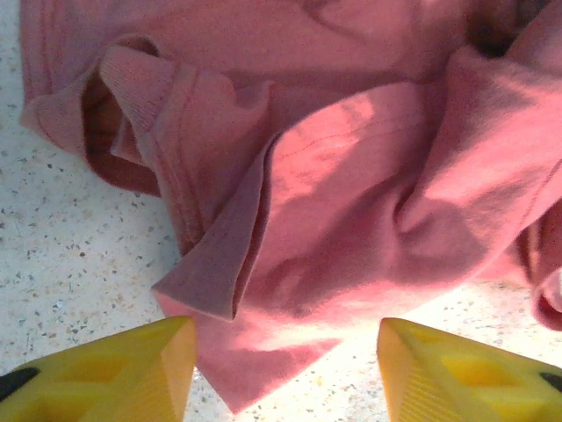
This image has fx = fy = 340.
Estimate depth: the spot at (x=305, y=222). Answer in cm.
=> I'd estimate 16.2 centimetres.
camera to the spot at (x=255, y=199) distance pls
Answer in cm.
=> I'd estimate 12.6 centimetres.
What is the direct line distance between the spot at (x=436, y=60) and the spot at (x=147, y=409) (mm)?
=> ~201 millimetres
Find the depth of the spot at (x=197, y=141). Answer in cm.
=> Depth: 13.2 centimetres.
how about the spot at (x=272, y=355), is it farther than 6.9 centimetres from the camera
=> yes
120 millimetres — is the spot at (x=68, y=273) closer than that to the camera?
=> no
